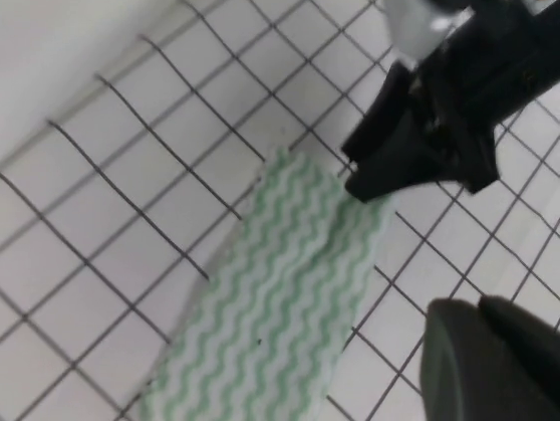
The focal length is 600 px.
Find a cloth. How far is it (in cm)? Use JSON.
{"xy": [255, 353], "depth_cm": 37.7}
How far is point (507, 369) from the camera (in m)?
0.083
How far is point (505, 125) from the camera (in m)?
0.515
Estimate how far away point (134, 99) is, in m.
0.421
